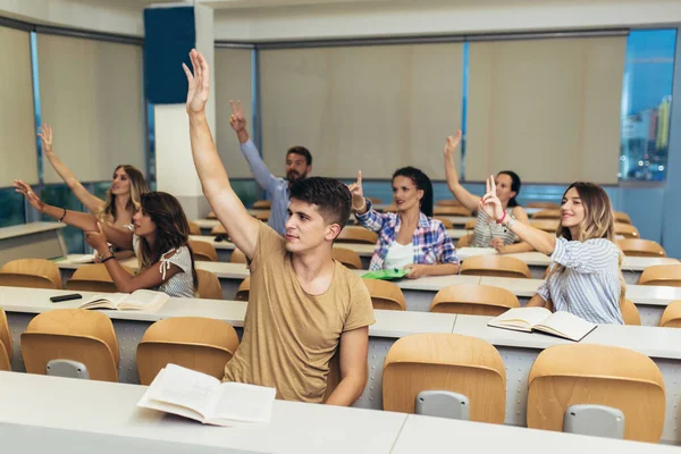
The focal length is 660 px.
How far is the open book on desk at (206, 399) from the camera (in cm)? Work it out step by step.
Edge pixels: (149, 385), (271, 415)
True size ≈ 35.8 cm
Size in pixels = √((271 − 149)² + (415 − 385)²) = 126 px
Depth = focal length × true size / size in pixels = 660 × 35.8 / 126 = 187.5 cm
